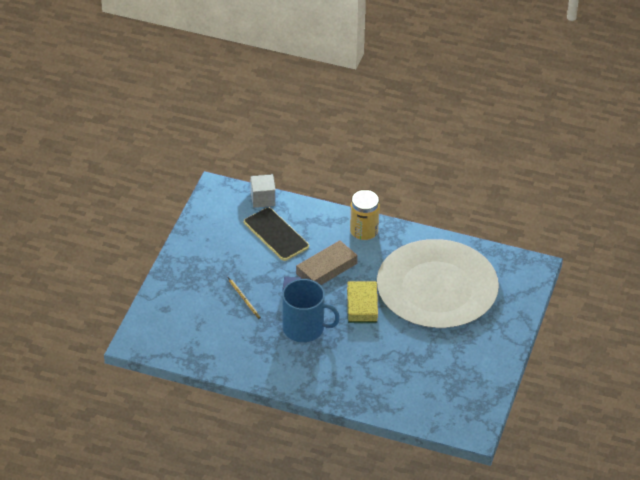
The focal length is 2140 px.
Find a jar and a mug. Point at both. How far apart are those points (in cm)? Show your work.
Jar: pixel (364, 215), depth ≈ 472.4 cm
Mug: pixel (305, 311), depth ≈ 449.8 cm
Difference across the image ≈ 24.2 cm
Depth difference = 472.4 - 449.8 = 22.6 cm
Distance = sqrt(difference across the image^2 + depth difference^2) = sqrt(24.2^2 + 22.6^2) = 33.1 cm
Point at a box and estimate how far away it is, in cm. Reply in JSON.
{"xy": [327, 263], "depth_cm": 469.4}
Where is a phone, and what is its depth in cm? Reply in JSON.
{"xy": [276, 234], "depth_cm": 478.3}
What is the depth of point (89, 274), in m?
5.602
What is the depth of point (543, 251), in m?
5.680
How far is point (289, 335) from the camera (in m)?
4.568
